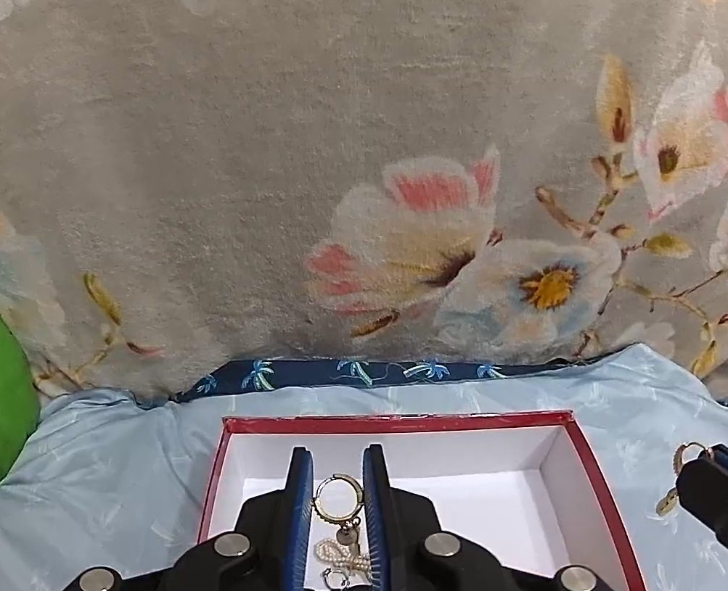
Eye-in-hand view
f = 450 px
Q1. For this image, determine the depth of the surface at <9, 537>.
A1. Approx. 0.304 m.

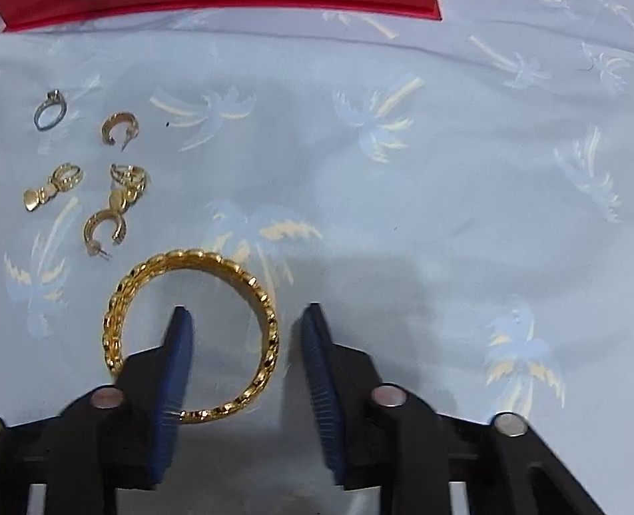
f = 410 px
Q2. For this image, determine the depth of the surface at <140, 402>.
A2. Approx. 0.079 m.

